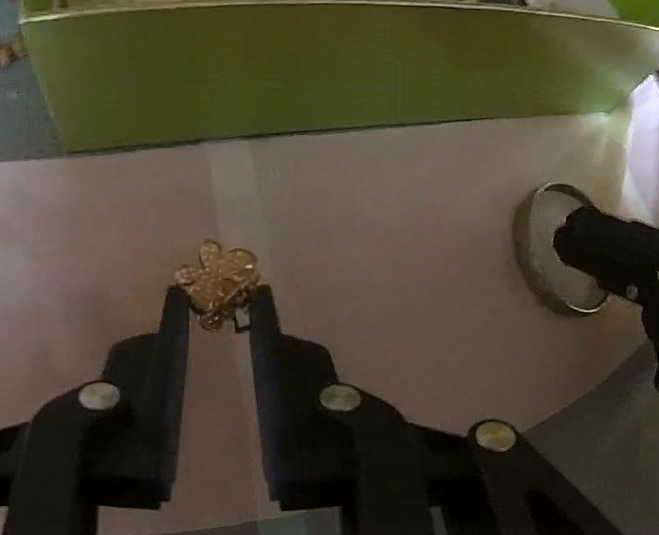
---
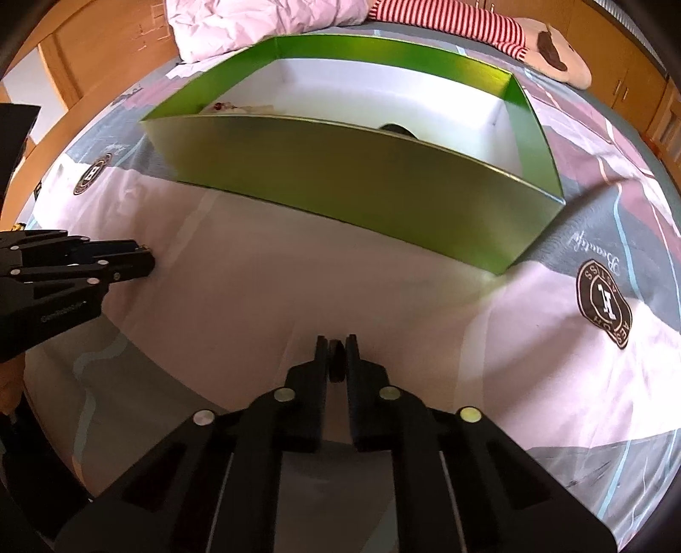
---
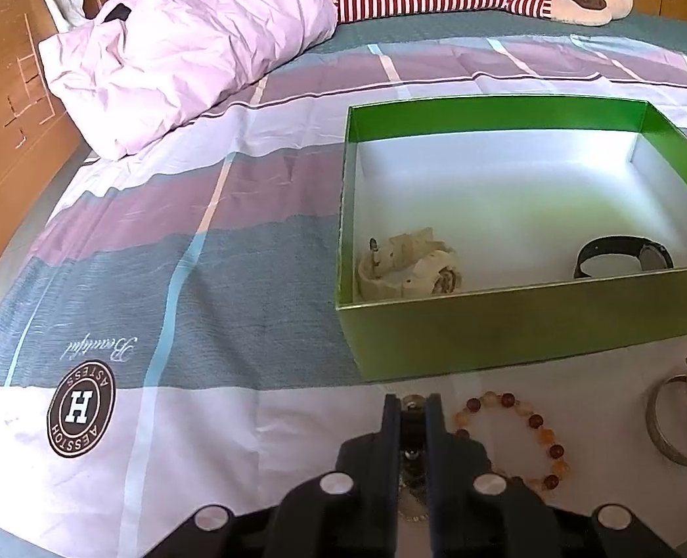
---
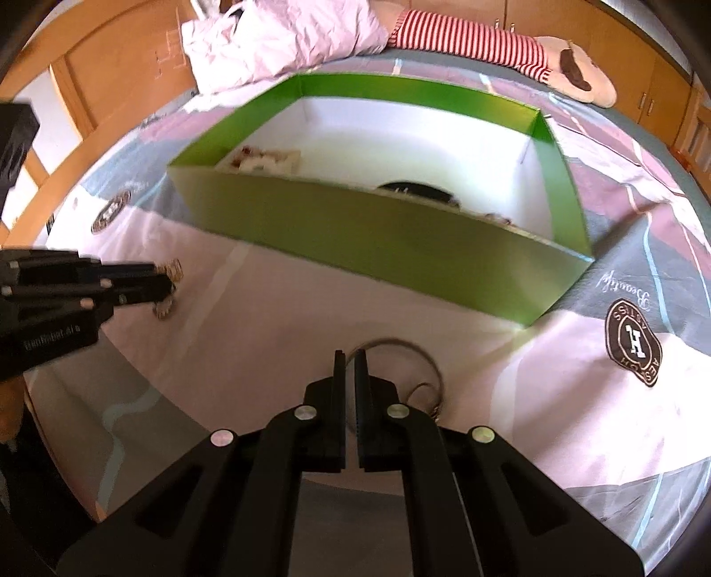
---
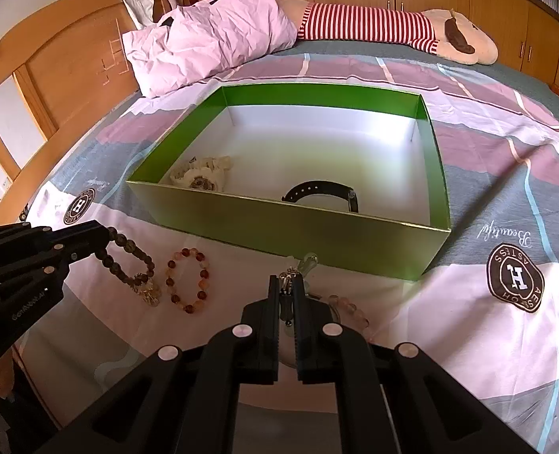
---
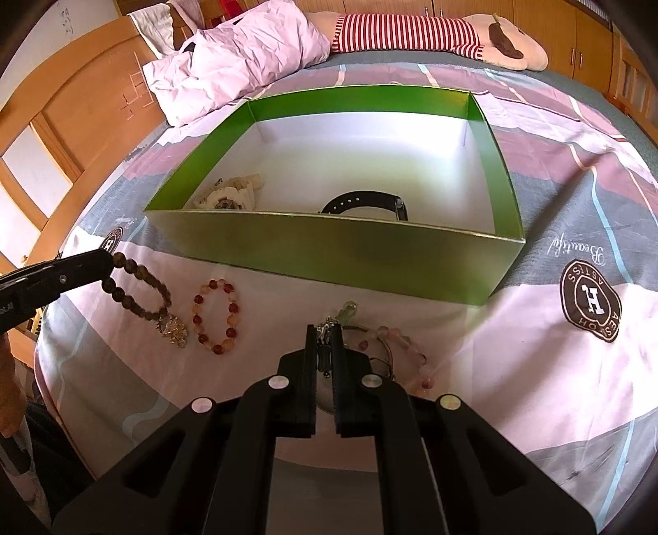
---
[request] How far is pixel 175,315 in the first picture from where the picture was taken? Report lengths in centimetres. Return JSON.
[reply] {"value_cm": 10.5}
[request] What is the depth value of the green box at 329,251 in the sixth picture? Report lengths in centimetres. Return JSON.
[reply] {"value_cm": 14.9}
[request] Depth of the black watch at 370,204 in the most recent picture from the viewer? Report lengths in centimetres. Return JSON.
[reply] {"value_cm": 20.4}
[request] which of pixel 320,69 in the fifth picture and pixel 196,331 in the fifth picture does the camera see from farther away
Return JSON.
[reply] {"value": "pixel 320,69 in the fifth picture"}
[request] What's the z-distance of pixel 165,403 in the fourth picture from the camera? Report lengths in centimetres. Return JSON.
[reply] {"value_cm": 14.1}
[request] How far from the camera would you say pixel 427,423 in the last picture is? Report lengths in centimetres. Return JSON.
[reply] {"value_cm": 6.3}
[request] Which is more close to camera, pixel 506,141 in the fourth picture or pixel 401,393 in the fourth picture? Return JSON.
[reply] {"value": "pixel 401,393 in the fourth picture"}
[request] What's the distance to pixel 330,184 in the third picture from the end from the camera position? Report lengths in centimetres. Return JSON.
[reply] {"value_cm": 12.1}
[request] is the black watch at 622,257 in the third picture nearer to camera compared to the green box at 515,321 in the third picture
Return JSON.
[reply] {"value": false}
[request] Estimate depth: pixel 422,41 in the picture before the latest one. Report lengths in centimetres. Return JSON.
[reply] {"value_cm": 59.1}
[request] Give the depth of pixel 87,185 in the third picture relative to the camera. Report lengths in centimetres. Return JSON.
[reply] {"value_cm": 49.8}
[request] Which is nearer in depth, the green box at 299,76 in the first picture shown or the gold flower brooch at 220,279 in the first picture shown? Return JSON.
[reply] {"value": "gold flower brooch"}
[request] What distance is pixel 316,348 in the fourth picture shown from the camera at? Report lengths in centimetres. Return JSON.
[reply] {"value_cm": 15.7}
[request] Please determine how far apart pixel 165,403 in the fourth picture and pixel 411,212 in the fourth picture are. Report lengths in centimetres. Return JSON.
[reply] {"value_cm": 19.0}
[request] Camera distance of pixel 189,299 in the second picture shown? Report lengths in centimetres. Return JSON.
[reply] {"value_cm": 14.7}
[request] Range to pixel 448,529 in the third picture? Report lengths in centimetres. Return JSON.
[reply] {"value_cm": 6.7}
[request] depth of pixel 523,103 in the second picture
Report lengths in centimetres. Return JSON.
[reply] {"value_cm": 13.1}
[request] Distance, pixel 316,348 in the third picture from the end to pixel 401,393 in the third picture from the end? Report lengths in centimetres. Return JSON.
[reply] {"value_cm": 5.5}
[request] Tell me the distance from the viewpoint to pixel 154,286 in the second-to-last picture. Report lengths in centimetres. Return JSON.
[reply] {"value_cm": 21.3}
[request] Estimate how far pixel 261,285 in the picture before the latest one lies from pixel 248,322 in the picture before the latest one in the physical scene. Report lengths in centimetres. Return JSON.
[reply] {"value_cm": 11.9}
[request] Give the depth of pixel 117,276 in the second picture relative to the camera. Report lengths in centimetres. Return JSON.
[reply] {"value_cm": 12.4}
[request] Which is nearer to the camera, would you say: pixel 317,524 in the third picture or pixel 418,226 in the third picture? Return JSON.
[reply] {"value": "pixel 317,524 in the third picture"}
